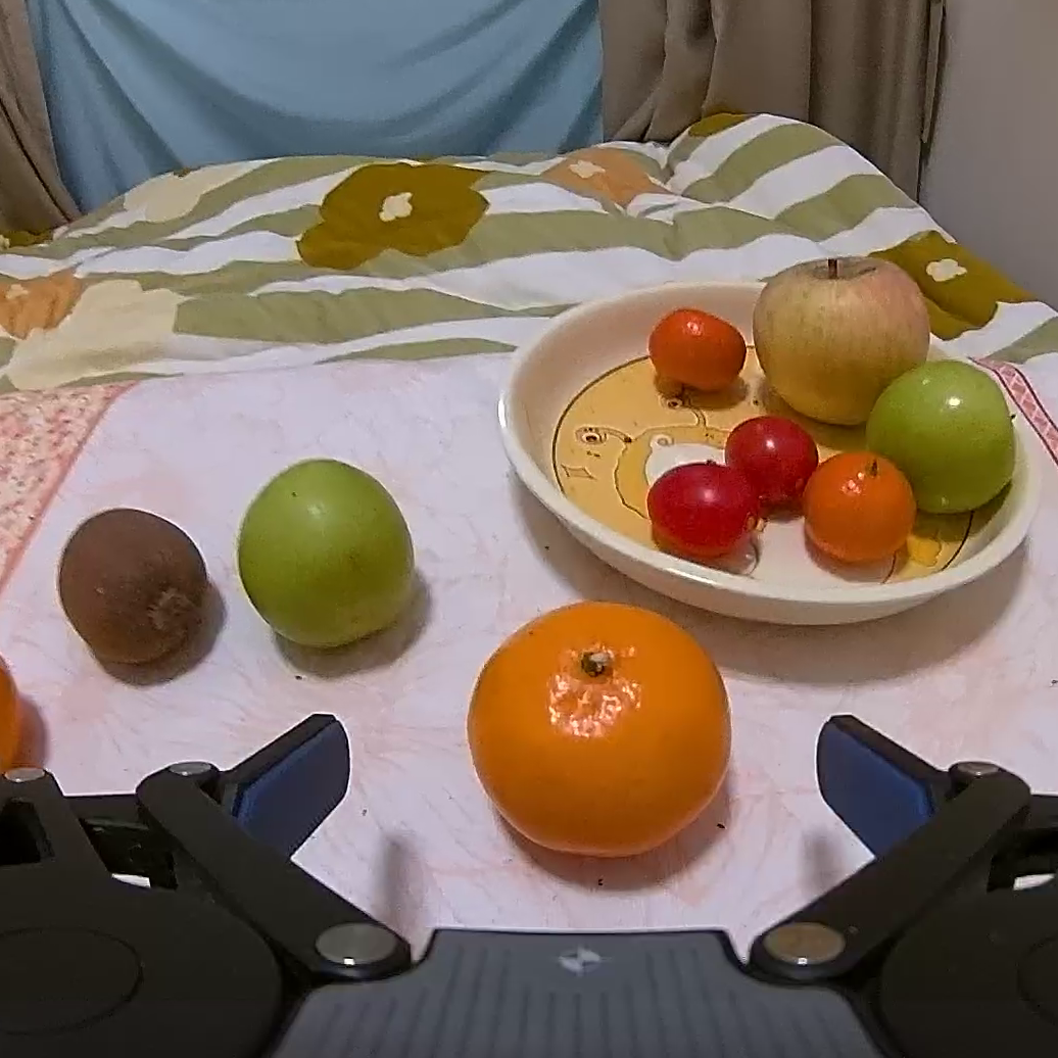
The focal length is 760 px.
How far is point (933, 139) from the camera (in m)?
1.181
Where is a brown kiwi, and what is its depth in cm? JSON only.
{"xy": [132, 584], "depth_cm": 20.0}
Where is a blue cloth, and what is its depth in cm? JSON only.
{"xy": [194, 41], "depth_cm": 109.9}
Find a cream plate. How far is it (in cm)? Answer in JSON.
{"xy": [591, 428], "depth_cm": 29.3}
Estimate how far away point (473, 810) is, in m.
0.184
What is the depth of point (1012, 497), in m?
0.228
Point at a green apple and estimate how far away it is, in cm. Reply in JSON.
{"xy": [324, 543], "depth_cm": 19.8}
